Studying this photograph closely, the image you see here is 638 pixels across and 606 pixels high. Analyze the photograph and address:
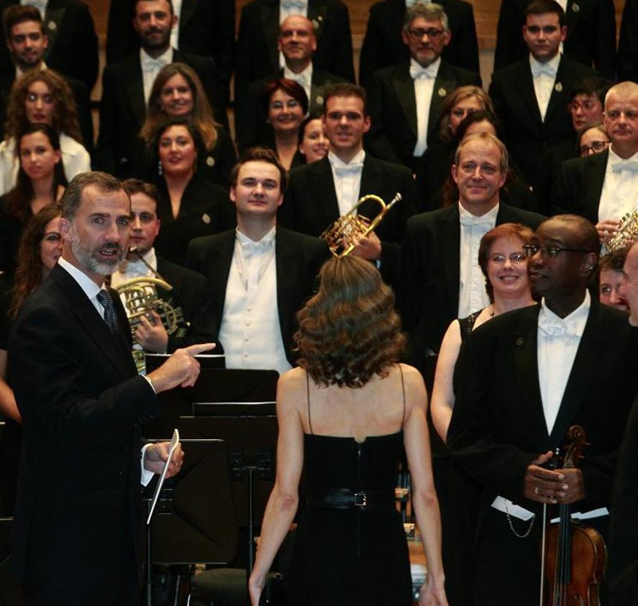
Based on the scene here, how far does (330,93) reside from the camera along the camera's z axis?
44.8 ft

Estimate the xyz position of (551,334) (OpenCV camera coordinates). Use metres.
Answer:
(0.76, 0.10, 8.59)

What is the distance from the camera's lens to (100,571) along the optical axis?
7.22 m

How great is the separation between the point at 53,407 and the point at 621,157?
6.44 meters

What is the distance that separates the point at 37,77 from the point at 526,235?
544 centimetres

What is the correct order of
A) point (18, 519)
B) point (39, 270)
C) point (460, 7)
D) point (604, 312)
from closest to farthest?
point (18, 519) → point (604, 312) → point (39, 270) → point (460, 7)

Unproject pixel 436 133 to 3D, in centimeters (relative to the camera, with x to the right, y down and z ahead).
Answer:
(63, -92, 1420)

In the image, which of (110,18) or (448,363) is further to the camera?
(110,18)

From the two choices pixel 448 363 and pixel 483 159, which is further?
pixel 483 159

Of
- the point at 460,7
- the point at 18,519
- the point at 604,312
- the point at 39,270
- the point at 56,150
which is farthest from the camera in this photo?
the point at 460,7

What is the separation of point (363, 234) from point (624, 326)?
3902mm

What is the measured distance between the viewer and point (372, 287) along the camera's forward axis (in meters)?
7.67

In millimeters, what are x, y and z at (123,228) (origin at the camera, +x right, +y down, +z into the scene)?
(-571, -217, 7717)

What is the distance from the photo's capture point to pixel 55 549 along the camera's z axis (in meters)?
7.16

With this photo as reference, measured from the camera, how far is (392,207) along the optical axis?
13.1 metres

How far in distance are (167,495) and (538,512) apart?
4.90 feet

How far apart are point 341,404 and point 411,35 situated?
327 inches

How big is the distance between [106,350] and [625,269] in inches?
57.4

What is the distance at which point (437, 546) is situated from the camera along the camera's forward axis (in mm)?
7553

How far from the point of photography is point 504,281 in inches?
386

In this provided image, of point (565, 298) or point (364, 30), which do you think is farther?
point (364, 30)

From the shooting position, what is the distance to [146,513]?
352 inches

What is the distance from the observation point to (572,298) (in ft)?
28.3
